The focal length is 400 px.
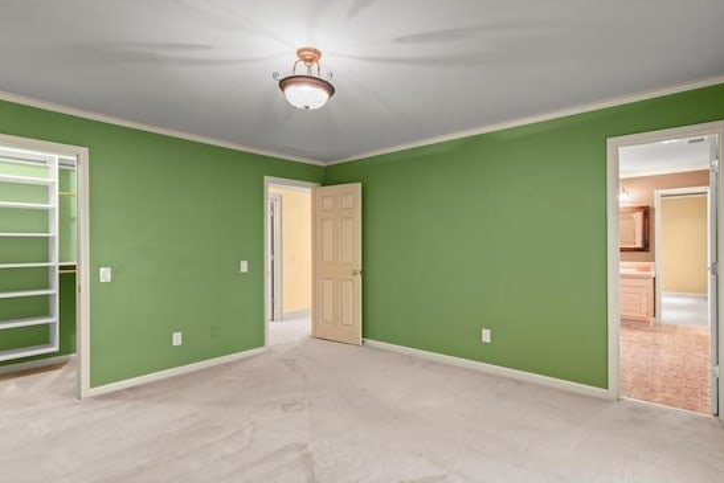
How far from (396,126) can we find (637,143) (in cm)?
206

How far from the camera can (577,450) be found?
2451 mm

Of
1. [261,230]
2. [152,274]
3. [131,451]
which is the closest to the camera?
[131,451]

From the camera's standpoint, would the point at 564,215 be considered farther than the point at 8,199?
No

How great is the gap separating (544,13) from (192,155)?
140 inches

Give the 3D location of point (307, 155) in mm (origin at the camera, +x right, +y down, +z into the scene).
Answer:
(-689, -1102, 5252)

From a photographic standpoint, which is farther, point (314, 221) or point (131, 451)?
point (314, 221)

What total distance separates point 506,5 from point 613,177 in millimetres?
1959

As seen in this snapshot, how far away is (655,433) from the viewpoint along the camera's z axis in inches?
104

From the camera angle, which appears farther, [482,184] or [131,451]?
[482,184]

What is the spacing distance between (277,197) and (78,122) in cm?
363

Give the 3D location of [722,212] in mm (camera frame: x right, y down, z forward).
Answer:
(2522, -203, 2723)

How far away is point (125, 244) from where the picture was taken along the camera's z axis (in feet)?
12.6

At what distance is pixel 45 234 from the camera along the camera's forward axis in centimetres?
430

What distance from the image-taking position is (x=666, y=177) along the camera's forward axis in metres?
6.43

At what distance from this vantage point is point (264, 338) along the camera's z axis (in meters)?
4.94

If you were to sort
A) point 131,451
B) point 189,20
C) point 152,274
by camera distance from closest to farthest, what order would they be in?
point 189,20
point 131,451
point 152,274

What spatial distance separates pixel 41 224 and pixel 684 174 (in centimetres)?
885

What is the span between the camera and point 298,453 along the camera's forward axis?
2.48 m

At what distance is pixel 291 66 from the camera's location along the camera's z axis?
2.66 m

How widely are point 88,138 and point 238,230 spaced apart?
64.9 inches

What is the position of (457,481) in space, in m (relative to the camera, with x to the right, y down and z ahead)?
(0.52, 1.30, 2.16)

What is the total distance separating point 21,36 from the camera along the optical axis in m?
2.34
